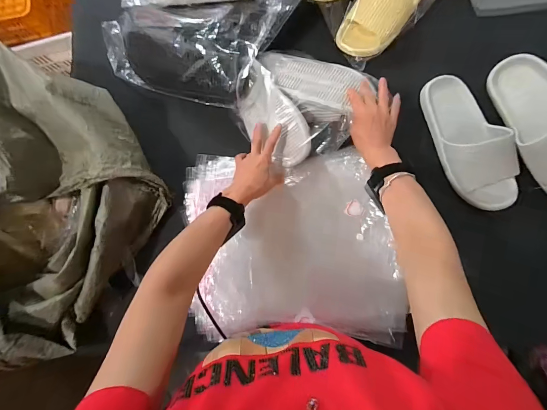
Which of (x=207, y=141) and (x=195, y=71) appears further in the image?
(x=207, y=141)

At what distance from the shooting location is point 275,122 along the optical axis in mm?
535

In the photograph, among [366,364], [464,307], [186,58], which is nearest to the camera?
[366,364]

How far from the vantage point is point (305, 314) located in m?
0.54

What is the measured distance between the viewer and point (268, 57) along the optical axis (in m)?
0.59

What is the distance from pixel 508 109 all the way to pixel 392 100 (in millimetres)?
236

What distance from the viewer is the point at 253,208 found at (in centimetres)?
57.2

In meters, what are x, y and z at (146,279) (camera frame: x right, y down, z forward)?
(-0.152, 0.090, 0.343)

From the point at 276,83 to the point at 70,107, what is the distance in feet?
1.22

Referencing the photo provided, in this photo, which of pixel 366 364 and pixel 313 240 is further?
pixel 313 240

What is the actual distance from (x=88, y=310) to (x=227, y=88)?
515mm

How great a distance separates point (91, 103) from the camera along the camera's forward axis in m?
0.53

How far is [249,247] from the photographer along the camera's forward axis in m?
0.57

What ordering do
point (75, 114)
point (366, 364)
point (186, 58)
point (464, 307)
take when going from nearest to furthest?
point (366, 364) → point (464, 307) → point (75, 114) → point (186, 58)

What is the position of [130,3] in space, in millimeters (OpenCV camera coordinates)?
(-301, -426, 606)

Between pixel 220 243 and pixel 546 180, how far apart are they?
0.61 metres

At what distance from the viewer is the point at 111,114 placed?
55.6 cm

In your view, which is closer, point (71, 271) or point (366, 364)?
point (366, 364)

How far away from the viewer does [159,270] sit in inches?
13.59

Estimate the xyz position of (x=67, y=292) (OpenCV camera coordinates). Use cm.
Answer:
(-39.2, 16.6, 54.6)

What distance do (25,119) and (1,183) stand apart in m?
0.13

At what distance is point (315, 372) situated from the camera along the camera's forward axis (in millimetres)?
259

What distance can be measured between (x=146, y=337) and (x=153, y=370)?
3.3cm
